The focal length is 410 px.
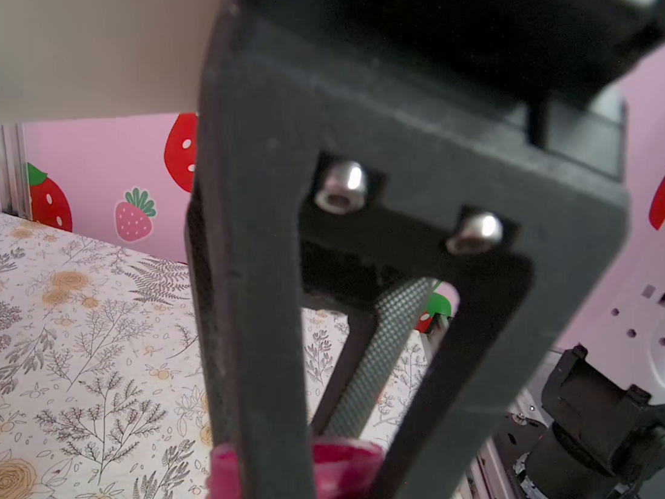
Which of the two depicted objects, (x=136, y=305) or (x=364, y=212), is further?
(x=136, y=305)

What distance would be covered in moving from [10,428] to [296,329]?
14.08 inches

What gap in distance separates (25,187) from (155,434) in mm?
509

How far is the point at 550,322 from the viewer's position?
0.203 ft

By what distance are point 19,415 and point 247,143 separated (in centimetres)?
37.2

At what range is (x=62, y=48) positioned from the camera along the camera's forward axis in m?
0.07

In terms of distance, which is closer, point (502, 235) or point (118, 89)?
point (502, 235)

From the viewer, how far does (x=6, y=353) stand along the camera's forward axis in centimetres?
34.2

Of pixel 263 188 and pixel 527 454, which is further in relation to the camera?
pixel 527 454

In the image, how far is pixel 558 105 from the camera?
0.06 meters

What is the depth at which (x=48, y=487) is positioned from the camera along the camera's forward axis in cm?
25.0

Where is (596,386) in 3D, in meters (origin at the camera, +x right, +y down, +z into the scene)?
(0.210, 0.106, 0.348)

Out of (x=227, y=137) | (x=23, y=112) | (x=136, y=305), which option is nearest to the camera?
(x=227, y=137)

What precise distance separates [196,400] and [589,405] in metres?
0.34

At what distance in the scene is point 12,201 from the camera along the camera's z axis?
1.976 ft

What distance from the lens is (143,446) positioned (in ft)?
0.99

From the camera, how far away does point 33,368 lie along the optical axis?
33.7 centimetres

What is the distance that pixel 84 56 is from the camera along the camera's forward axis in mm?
73

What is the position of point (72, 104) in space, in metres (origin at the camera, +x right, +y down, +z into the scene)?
(-0.054, -0.028, 0.082)

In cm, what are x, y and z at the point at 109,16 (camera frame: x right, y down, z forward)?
(-3.7, -3.6, 6.8)

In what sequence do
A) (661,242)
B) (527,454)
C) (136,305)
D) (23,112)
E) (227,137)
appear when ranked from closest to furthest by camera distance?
(227,137) < (23,112) < (661,242) < (527,454) < (136,305)

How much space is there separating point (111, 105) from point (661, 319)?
0.36 m

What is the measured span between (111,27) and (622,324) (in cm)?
37.6
